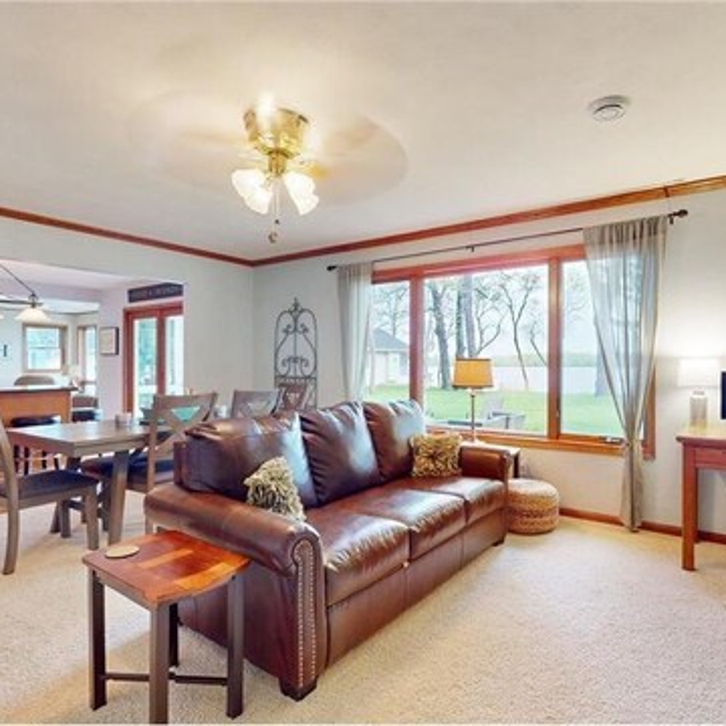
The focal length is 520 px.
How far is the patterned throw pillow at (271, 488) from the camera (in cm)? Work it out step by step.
Opposite edges: (278, 456), (298, 520)
Real size ≈ 30.0 cm
Size in the image = √((298 - 278)² + (520 - 456)²) = 67 px
Depth = focal length × real size / size in the image = 520 × 30.0 / 67 = 232.8 cm
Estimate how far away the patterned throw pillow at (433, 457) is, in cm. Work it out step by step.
Opposite edges: (412, 454), (459, 454)
Real size ≈ 32.6 cm
Size in the image = 459 - 412 = 47 px
Depth = focal length × real size / size in the image = 520 × 32.6 / 47 = 360.7 cm
